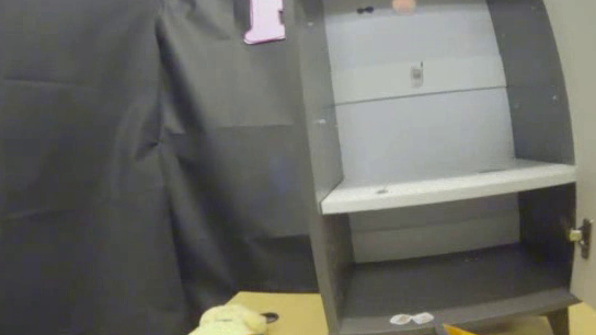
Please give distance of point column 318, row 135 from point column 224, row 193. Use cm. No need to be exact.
72 cm
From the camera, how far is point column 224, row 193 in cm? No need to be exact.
114 cm
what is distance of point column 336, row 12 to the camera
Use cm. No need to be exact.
68 cm
